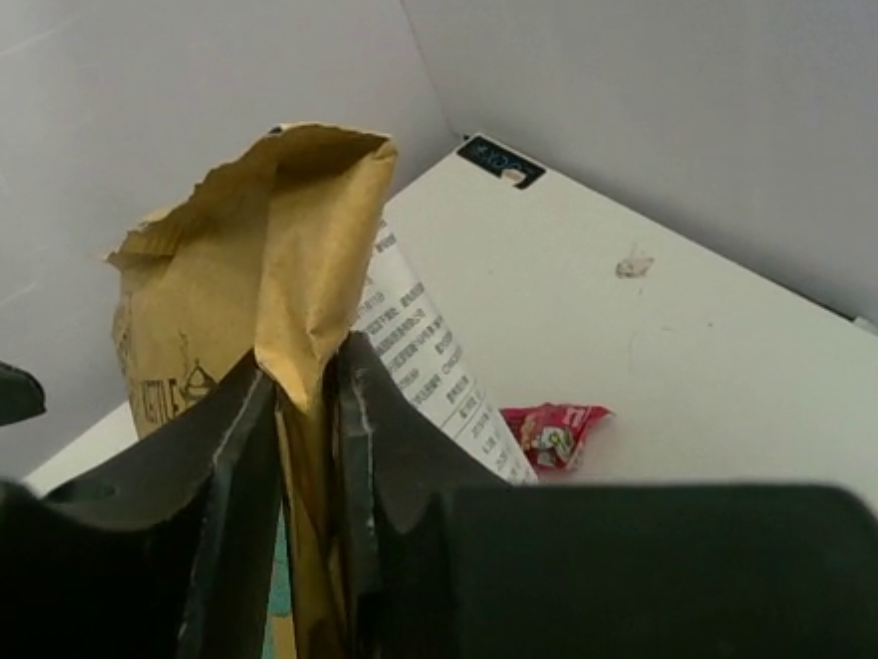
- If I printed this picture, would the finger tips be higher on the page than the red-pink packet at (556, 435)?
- Yes.
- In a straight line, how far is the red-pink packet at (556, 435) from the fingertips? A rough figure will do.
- Approximately 43 centimetres.
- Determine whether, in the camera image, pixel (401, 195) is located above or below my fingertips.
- Above.
